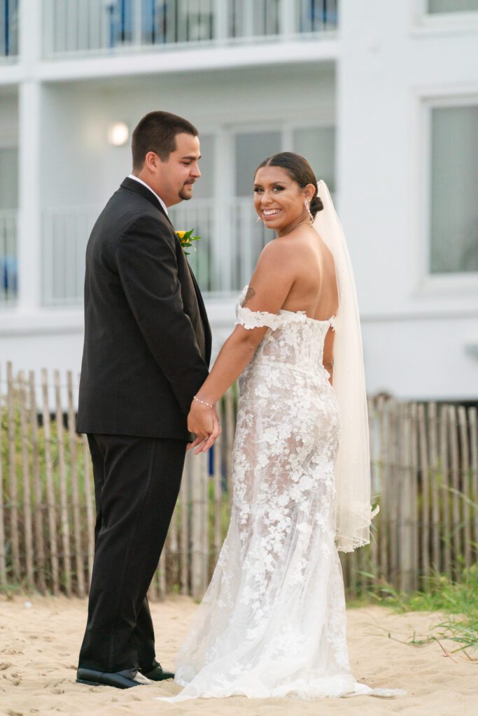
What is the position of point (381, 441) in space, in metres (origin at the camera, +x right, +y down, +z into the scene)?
(1.04, 0.61, 15.71)

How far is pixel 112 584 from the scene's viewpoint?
333 inches

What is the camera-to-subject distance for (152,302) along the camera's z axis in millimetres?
8406

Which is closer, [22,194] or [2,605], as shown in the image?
[2,605]

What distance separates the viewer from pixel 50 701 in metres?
8.10

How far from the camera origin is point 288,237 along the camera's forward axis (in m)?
8.77

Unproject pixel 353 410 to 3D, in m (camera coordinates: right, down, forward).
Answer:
(0.52, 0.24, 9.66)

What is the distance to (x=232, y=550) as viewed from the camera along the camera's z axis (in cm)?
883

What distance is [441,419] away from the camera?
15.8 m

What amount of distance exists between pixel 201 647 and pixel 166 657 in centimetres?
193

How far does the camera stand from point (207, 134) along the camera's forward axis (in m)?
28.2

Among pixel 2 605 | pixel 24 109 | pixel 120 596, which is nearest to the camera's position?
pixel 120 596

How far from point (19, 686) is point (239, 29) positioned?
19.3m

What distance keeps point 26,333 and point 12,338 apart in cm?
21

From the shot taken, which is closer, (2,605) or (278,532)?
(278,532)

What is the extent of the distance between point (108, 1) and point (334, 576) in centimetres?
2009

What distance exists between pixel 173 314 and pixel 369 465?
1.68m

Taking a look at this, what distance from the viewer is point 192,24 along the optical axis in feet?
90.3

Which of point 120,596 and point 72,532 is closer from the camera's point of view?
point 120,596

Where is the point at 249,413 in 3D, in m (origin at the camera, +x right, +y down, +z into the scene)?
(0.04, 0.23, 8.91)

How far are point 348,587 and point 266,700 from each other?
772 centimetres

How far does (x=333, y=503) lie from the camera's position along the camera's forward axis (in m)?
9.02

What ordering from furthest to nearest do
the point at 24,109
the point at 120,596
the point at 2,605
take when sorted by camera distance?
the point at 24,109
the point at 2,605
the point at 120,596
